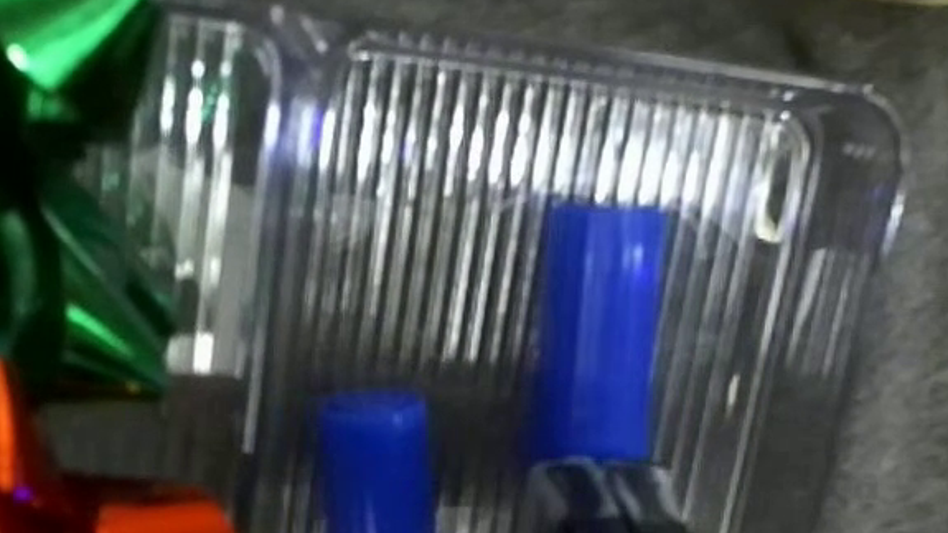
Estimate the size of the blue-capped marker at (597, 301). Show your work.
True size: about 3.2 cm
Opposite edges: (587, 456), (604, 208)
Size in the image = sqrt((604 - 587)^2 + (456 - 208)^2) = 249 px
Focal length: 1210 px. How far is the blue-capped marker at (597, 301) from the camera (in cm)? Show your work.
Depth = focal length * true size / size in the image = 1210 * 3.2 / 249 = 15.6 cm
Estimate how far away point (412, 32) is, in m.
0.173
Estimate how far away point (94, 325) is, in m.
0.139
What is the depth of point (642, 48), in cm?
17.4
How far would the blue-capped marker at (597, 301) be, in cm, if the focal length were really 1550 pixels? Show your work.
Depth = focal length * true size / size in the image = 1550 * 3.2 / 249 = 19.9 cm
